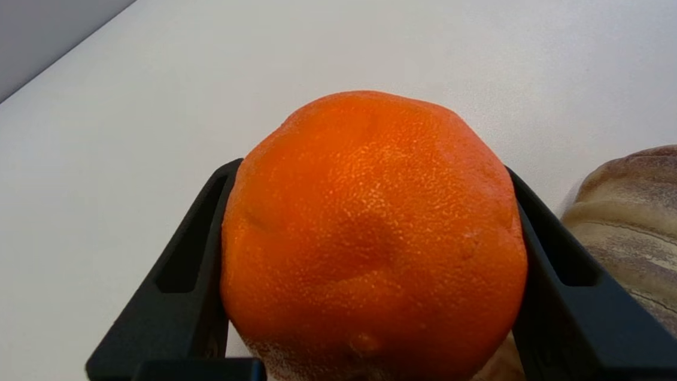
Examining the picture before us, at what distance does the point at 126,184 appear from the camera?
15.8 centimetres

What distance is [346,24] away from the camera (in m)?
0.182

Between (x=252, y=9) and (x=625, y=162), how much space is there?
0.550ft

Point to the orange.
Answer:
(372,236)

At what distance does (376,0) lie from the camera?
186 mm

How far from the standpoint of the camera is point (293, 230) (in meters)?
0.068

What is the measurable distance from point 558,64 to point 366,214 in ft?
0.499

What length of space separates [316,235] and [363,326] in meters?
0.017

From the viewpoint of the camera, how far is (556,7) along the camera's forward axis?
0.181m

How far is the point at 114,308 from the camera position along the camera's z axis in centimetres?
14.2

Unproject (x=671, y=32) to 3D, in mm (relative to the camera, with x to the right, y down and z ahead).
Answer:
(150, -72, 174)

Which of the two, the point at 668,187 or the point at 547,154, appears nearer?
the point at 668,187

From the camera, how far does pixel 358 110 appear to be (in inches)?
3.04

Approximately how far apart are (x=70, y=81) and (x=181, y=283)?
151 mm

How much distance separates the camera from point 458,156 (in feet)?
0.244

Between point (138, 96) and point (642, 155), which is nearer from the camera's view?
point (642, 155)

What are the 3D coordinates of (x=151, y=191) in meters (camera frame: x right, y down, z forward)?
(-0.077, 0.000, 0.157)

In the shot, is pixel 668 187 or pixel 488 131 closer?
pixel 668 187
